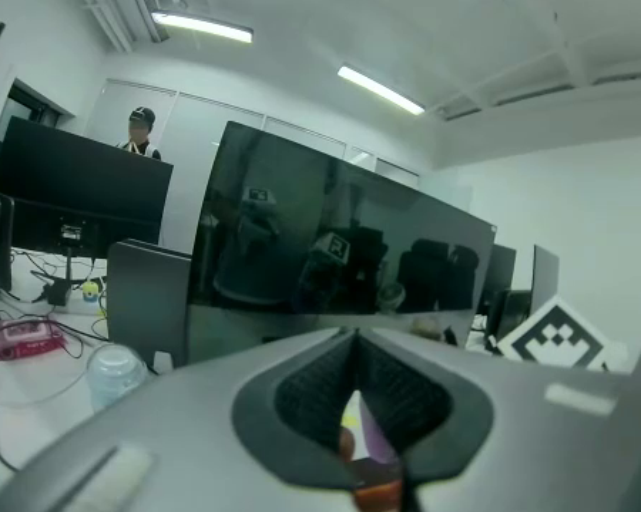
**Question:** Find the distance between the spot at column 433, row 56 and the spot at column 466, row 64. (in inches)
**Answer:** 18.5

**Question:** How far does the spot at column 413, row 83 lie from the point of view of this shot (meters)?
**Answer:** 2.407

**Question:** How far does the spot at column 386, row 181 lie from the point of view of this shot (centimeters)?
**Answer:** 32.0

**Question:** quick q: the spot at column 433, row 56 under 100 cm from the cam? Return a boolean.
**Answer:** False

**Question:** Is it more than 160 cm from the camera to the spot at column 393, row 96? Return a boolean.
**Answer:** True

